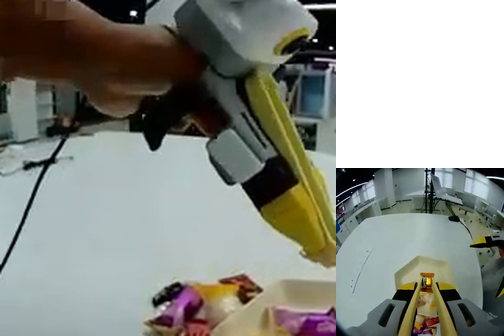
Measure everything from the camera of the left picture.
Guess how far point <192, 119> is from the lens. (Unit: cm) Approximately 20.8 cm.
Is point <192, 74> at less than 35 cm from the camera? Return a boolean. true
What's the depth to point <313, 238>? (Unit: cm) Depth: 18.5 cm.
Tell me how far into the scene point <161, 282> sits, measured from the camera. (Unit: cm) Depth: 41.2 cm.
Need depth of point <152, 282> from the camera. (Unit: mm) It's roughly 415 mm from the lens.
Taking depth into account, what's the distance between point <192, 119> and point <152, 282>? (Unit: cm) My estimate is 27.5 cm.
